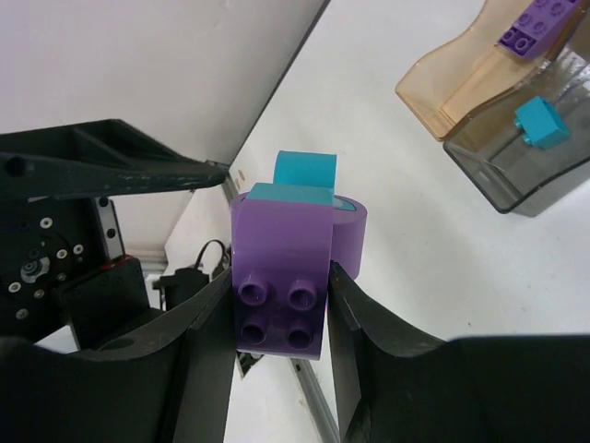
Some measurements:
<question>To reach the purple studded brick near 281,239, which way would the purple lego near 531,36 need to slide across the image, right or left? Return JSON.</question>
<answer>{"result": "left"}</answer>
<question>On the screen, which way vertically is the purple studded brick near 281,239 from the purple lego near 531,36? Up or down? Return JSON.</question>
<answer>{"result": "down"}</answer>
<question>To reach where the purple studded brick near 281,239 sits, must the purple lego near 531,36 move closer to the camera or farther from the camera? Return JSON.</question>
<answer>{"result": "closer"}</answer>
